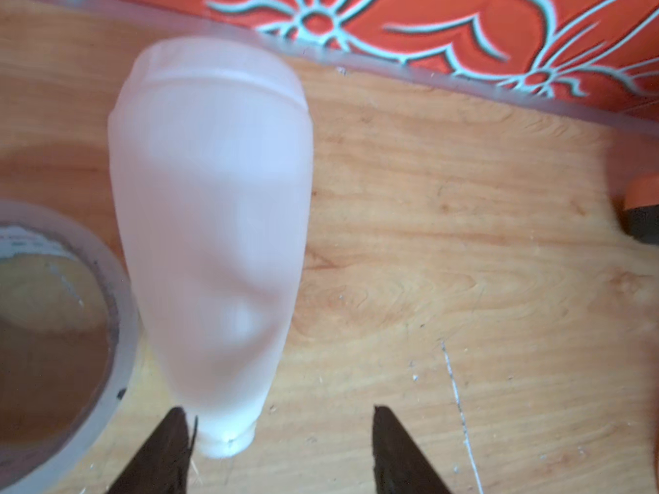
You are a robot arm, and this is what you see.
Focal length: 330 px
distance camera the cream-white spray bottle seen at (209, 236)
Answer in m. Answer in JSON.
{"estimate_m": 0.104}
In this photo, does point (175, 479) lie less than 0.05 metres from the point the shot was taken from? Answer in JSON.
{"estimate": false}
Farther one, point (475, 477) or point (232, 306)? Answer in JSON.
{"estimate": "point (475, 477)"}
